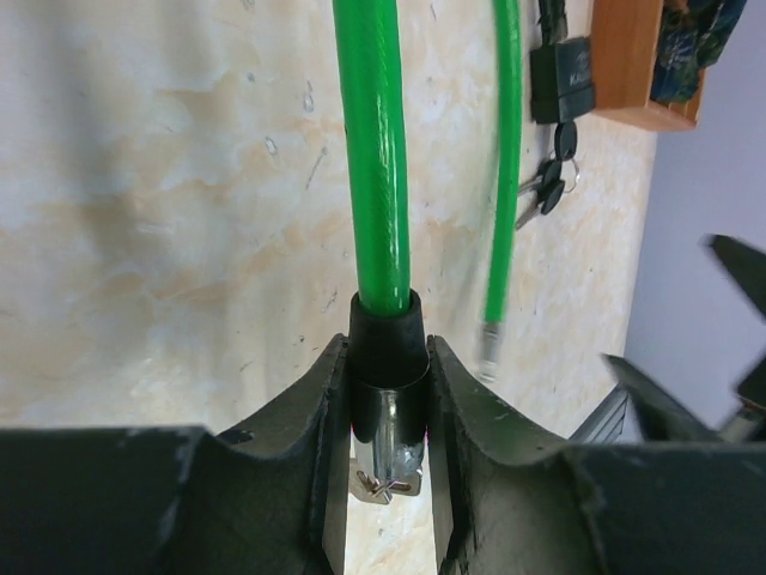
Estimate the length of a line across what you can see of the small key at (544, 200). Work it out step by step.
Real size ≈ 4.7 cm
Endpoints: (521, 228), (562, 180)
Size in pixels = √((562 - 521)² + (228 - 180)²) = 63 px
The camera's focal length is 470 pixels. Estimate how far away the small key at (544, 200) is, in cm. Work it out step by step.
Depth = focal length × real size / size in pixels = 470 × 4.7 / 63 = 35.1 cm
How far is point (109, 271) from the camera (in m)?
0.132
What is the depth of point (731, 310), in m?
0.634
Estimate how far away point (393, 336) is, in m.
0.110
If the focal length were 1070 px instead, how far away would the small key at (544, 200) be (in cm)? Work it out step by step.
Depth = focal length × real size / size in pixels = 1070 × 4.7 / 63 = 79.8 cm
